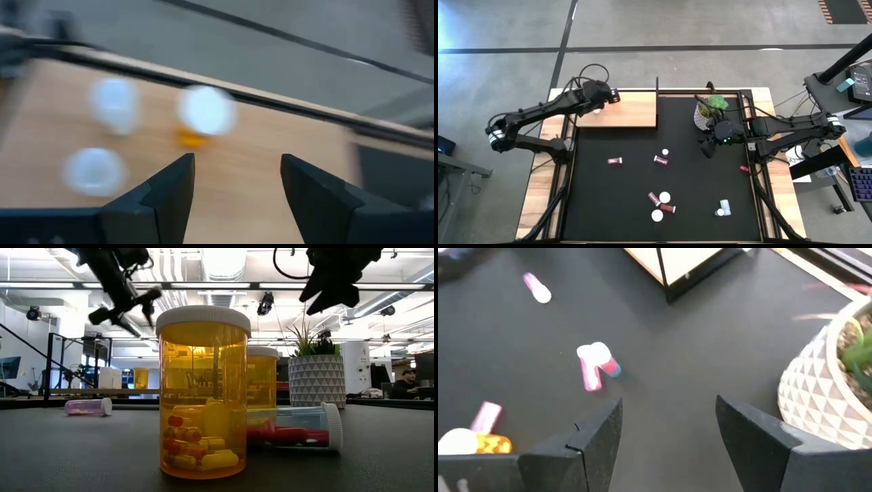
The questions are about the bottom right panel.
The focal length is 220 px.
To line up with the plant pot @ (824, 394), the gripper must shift right.
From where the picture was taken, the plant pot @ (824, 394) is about 171 millimeters away.
